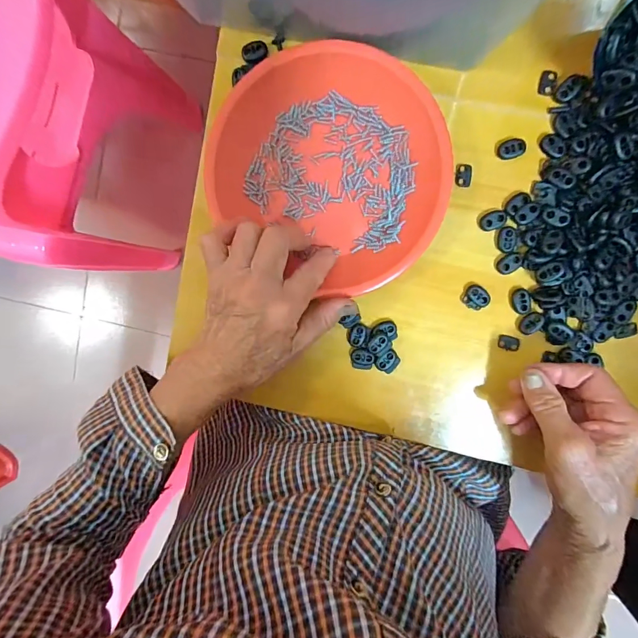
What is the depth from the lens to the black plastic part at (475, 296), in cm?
33.2
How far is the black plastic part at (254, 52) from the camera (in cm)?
32.1
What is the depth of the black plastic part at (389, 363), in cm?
34.5
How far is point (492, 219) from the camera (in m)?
0.32
